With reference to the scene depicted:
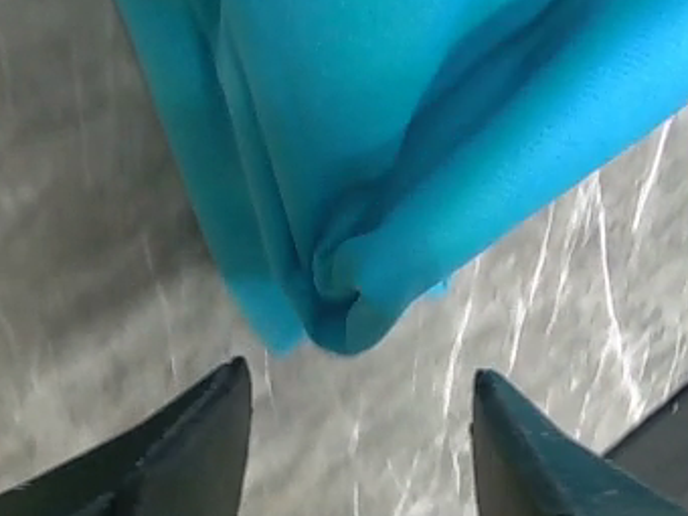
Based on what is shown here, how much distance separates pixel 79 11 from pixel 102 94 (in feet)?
0.051

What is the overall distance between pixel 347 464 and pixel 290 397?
0.037 meters

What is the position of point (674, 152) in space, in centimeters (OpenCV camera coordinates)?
(11.9, -3.8, 27.9)

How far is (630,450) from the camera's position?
1.121ft

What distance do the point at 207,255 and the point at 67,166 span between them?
1.50 inches

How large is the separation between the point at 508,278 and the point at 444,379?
0.038 meters

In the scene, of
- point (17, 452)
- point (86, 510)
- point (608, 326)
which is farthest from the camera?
point (608, 326)

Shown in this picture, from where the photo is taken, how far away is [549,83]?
5.98 inches

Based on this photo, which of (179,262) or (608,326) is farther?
(608,326)

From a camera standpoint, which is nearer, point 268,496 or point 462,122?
point 462,122

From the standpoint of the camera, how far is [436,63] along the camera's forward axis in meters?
0.152

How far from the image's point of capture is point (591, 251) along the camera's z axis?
271mm

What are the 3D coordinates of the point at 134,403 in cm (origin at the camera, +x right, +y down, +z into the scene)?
(-4.9, 3.4, 18.6)

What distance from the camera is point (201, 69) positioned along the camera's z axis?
0.150 meters

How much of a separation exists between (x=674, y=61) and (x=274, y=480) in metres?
0.148

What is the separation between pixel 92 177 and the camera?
0.161 metres

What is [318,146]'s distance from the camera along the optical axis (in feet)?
0.480

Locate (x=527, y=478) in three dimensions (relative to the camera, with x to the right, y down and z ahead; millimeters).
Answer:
(21, 26, 91)

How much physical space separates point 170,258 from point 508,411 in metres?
0.091

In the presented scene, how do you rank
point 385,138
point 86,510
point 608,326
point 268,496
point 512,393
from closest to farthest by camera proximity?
point 86,510
point 512,393
point 385,138
point 268,496
point 608,326

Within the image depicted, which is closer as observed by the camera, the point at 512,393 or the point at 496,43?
the point at 512,393

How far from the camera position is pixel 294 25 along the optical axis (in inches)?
5.22

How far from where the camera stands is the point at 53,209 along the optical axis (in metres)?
0.160
